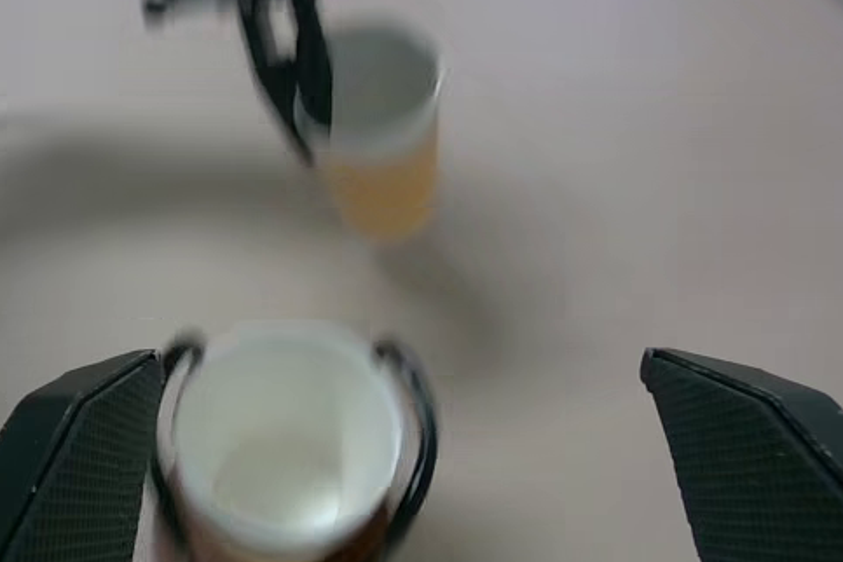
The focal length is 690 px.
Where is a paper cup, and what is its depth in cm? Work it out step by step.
Position in the image: (379, 150)
Edges: (299, 128), (437, 135)
Span in pixels = √((437 - 299)² + (135 - 128)²) = 138 px
Physical span ≈ 6.4 cm
Depth = focal length · physical span / span in pixels = 690 · 6.4 / 138 = 32.0 cm
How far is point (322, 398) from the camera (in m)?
0.279
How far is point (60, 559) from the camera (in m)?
0.066
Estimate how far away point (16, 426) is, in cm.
7.3
